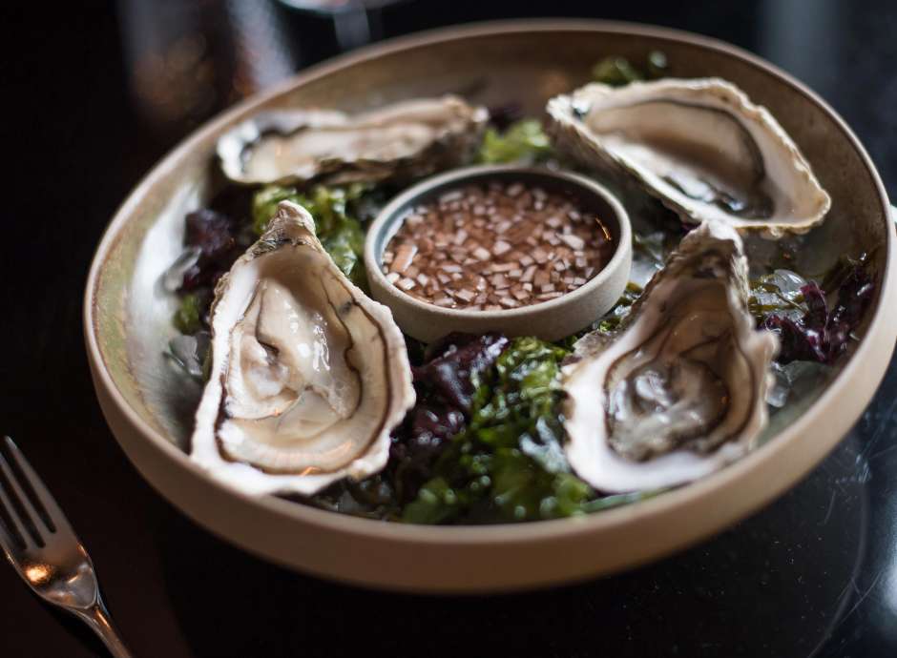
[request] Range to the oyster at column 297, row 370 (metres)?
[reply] Looks like 0.378 metres.
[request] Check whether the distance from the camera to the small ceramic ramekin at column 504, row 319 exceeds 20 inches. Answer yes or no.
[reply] No
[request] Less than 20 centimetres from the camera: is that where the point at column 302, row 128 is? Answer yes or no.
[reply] No
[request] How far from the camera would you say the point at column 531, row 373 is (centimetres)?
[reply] Maybe 36.9 centimetres.
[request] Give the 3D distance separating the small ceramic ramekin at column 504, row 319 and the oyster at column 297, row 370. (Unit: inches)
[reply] 2.5 inches
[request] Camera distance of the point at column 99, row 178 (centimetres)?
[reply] 55.8 centimetres, roughly.
